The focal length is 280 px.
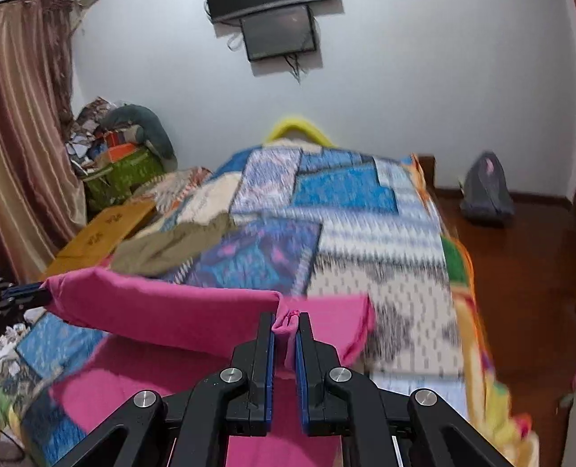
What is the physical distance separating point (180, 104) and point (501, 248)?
6.928 feet

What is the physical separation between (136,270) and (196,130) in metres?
1.44

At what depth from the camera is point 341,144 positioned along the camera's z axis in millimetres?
1601

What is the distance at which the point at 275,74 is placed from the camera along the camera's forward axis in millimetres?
1432

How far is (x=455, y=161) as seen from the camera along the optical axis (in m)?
1.48

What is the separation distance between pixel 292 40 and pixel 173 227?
1218mm

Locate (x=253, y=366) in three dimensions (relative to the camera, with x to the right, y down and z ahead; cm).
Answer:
(-1.1, 4.3, 8.2)

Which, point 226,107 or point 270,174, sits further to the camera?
point 226,107

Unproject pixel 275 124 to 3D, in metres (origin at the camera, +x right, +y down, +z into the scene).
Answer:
(-0.070, -0.674, 1.607)

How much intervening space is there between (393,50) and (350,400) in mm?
1666

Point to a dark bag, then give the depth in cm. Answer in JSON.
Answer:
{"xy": [488, 191], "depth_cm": 121.9}

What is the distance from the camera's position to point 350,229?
1.625 ft

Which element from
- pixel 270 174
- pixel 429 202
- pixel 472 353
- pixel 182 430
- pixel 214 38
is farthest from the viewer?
pixel 214 38

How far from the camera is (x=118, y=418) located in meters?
0.05

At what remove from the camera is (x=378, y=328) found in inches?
13.38

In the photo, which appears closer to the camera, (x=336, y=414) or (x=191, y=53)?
(x=336, y=414)

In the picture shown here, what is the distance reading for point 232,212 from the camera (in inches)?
28.50

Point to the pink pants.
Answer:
[181,312]

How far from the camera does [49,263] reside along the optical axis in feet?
4.17
